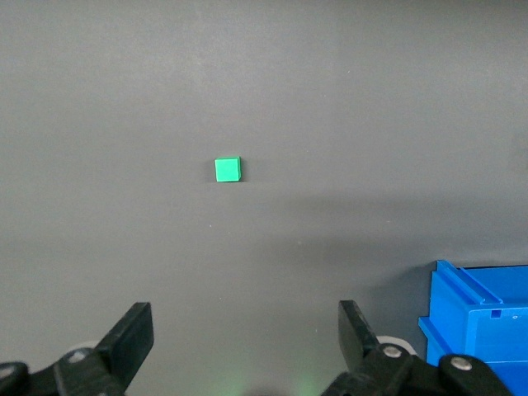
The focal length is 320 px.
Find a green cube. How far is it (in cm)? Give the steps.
Position in the image: (228, 169)
Opposite edges: (214, 169), (242, 169)
Apparent size = 242 - 214 = 28 px
Real size ~ 4.4 cm
Distance = focal length * real size / apparent size = 320 * 4.4 / 28 = 50.3 cm
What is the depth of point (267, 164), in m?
0.533
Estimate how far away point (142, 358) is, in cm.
13.7
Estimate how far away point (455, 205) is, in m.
0.541
